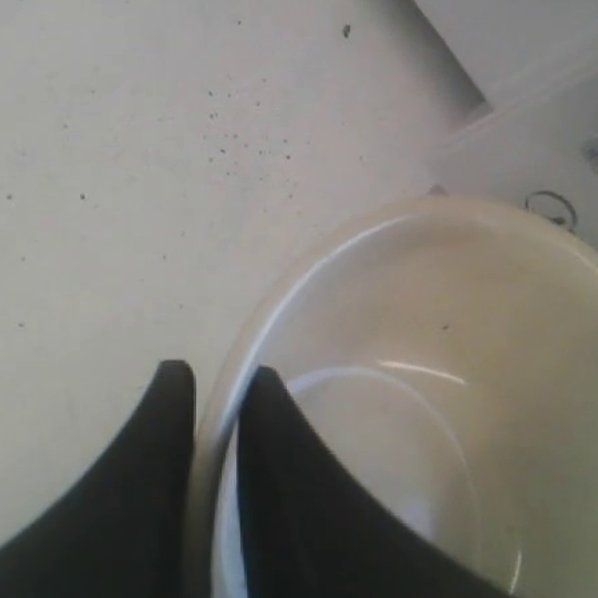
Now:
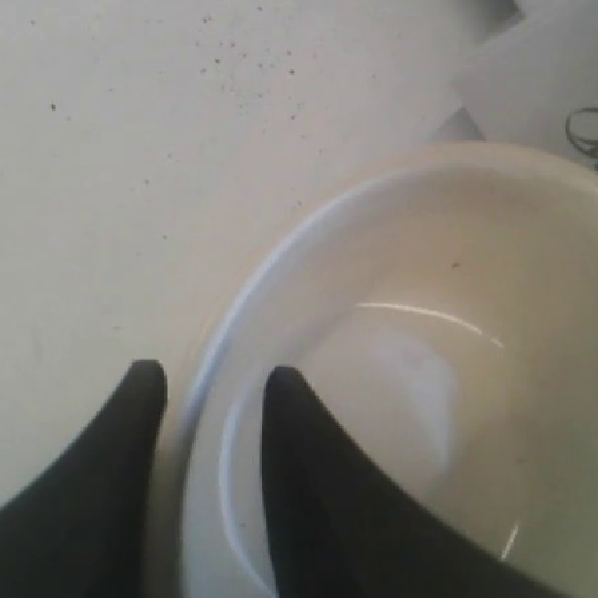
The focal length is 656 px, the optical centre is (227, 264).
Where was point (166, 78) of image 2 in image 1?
[179, 167]
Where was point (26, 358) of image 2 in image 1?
[61, 418]
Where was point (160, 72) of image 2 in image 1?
[174, 163]
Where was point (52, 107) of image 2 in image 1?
[82, 197]
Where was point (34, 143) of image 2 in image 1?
[66, 228]
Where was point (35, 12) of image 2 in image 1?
[66, 116]
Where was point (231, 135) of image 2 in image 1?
[237, 215]
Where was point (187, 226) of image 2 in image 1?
[200, 296]
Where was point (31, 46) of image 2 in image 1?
[63, 145]
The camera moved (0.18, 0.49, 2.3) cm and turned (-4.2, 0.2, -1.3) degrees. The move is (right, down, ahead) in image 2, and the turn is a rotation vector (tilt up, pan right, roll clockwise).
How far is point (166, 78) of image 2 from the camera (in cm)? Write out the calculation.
In image 1: (179, 167)
Lens distortion: small
Without the rotation = (179, 167) rotated by (4.2, -0.2, 1.3) degrees = (179, 116)
Shift in y = 116 - 78 = 38 px
Pixels from centre = 116 - 264 = -148 px
Depth = (focal length * move down - pixels from centre * move ahead) / shift = (656 * 0.49 - (-148) * 2.3) / 38 = (321.44 - (-340.4)) / 38 = 661.84 / 38 = 17.4 cm
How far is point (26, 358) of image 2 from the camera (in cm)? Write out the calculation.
In image 1: (61, 418)
Lens distortion: small
Without the rotation = (61, 418) rotated by (4.2, -0.2, 1.3) degrees = (58, 364)
Shift in x = 58 - 26 = 32 px
Pixels from centre = 58 - 227 = -169 px
Depth = (focal length * move right - pixels from centre * move ahead) / shift = (656 * 0.18 - (-169) * 2.3) / 32 = (118.08 - (-388.7)) / 32 = 506.78 / 32 = 15.8 cm
